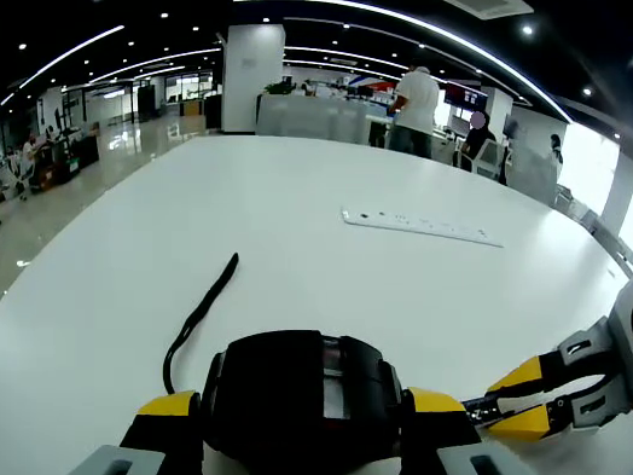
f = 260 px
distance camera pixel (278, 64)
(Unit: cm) Somewhere near 448.3 cm.
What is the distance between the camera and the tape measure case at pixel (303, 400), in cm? About 6.3 cm.
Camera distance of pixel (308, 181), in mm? It's roughly 460 mm from the lens.
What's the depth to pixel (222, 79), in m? Estimated at 4.363 m.
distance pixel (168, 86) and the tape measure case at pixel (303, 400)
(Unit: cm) ~670.0 cm
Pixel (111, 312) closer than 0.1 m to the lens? no
